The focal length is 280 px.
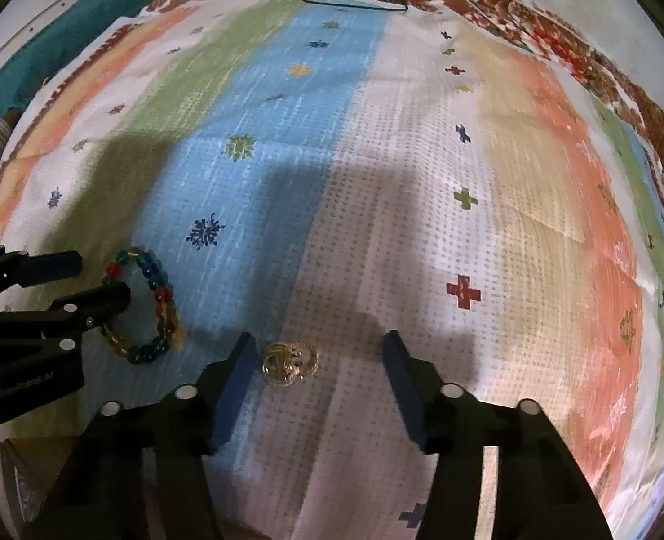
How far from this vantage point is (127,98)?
0.187 meters

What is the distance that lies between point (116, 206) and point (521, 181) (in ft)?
0.932

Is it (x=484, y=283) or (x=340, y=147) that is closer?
(x=484, y=283)

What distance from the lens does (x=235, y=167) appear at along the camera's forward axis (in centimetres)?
15.2

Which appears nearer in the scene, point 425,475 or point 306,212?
point 425,475

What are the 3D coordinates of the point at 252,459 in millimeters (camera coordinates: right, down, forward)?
(-36, 86, 100)

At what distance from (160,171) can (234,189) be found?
64mm

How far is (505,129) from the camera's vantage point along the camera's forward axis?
17.5 cm

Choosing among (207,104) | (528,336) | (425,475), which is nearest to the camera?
(425,475)

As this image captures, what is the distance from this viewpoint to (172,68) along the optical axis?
202 millimetres

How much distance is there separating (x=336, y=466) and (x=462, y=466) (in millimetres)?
72

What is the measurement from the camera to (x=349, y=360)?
0.382ft

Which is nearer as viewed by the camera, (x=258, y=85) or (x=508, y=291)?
(x=508, y=291)

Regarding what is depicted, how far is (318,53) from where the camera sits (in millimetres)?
205

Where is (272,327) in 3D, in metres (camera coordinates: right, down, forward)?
(-0.027, 0.026, 0.122)

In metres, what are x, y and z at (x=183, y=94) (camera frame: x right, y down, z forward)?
(-0.131, -0.157, 0.183)

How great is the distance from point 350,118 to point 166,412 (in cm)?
18.6

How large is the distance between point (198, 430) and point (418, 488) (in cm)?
10.1

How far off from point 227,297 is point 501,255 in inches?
5.81

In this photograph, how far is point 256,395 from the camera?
111mm

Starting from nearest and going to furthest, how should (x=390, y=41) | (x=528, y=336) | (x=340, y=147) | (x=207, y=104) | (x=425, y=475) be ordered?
1. (x=425, y=475)
2. (x=528, y=336)
3. (x=340, y=147)
4. (x=207, y=104)
5. (x=390, y=41)

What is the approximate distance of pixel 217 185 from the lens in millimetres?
148

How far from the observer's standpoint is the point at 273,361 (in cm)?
11.7
